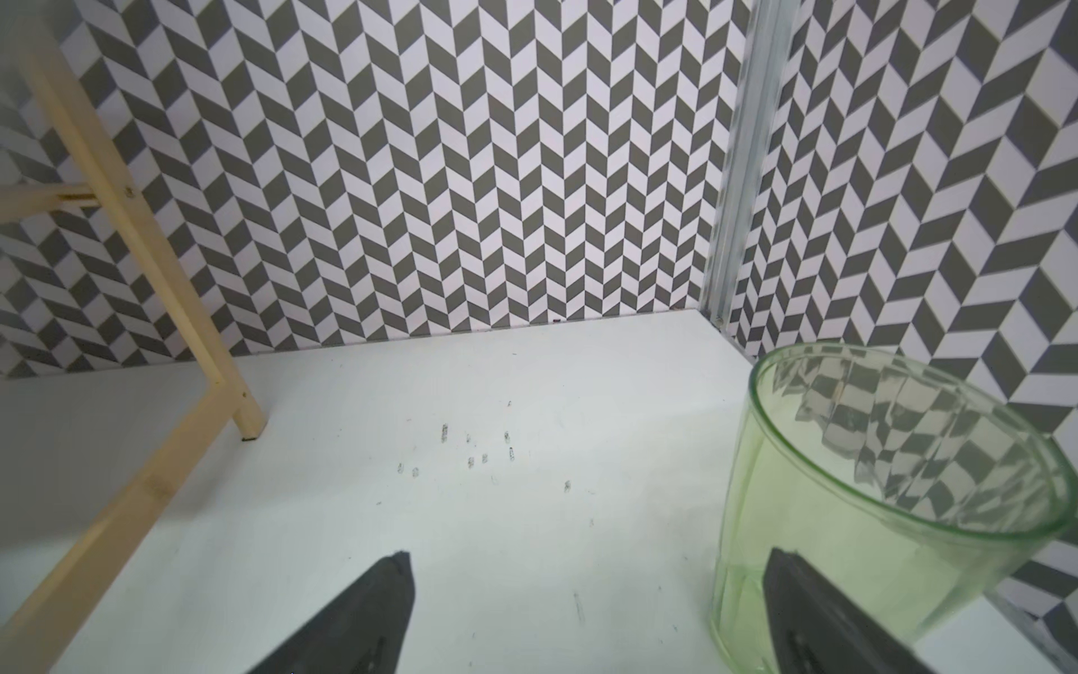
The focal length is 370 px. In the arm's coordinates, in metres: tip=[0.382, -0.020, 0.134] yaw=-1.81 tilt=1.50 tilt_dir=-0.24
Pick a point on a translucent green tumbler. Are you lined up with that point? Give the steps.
Translucent green tumbler: at (873, 513)
Where the gripper would land if it went straight down: below the image
Offset right in the image ≈ 0.078 m
Offset up in the image ≈ 0.009 m
Image right, in the arm's axes = (cos(yaw), sin(yaw)) = (cos(-1.81), sin(-1.81)) = (-0.237, -0.972)
Image up, in the arm's axes = (-sin(yaw), cos(yaw)) = (0.972, -0.237)
Move = offset right · image right + offset up · image up = 0.078 · (-0.237, -0.972) + 0.009 · (0.972, -0.237) = (-0.010, -0.078) m
New position = tip + move = (0.382, -0.020) + (-0.010, -0.078) = (0.372, -0.098) m
Length of the move = √((-0.010)² + (-0.078)²) = 0.079 m
Lined up (within 0.02 m)? 0.079 ≥ 0.02, so no
